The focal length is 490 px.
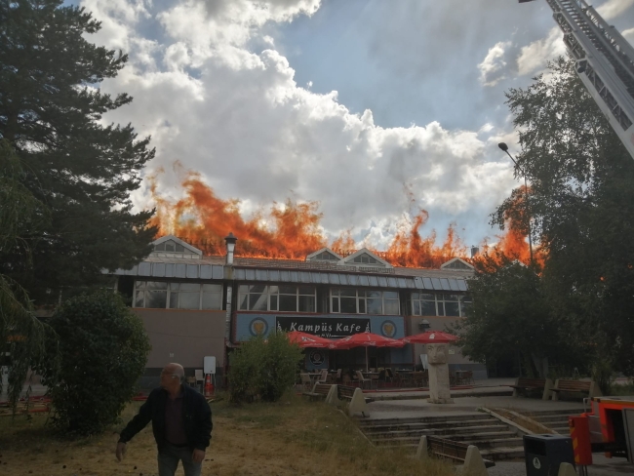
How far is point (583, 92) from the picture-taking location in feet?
52.7

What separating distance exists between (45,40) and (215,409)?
13382 mm

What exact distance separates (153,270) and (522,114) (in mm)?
21175

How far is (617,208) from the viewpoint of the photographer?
42.3 feet

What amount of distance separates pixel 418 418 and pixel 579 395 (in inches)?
311

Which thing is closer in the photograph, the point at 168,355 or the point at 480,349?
the point at 480,349

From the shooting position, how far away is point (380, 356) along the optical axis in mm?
32156

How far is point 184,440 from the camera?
4809 millimetres

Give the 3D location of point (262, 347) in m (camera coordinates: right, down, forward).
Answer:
(-1.70, 3.44, 15.29)

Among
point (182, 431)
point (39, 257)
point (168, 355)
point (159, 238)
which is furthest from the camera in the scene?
point (159, 238)

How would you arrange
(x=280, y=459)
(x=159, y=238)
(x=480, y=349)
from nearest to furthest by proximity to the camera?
1. (x=280, y=459)
2. (x=480, y=349)
3. (x=159, y=238)

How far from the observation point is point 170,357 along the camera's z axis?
87.8ft

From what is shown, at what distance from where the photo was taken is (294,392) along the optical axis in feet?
56.8

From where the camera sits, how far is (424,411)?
14.2 metres

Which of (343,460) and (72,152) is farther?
(72,152)

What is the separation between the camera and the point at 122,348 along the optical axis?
10.5 m

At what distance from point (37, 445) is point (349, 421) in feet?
22.5

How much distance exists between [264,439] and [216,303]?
19.7m

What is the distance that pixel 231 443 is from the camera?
993cm

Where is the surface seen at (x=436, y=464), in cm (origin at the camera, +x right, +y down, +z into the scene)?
(206, 391, 841)

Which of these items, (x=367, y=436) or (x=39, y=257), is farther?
(x=39, y=257)

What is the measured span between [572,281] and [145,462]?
1294 centimetres

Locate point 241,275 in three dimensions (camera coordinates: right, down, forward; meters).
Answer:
(-4.67, 2.32, 30.09)
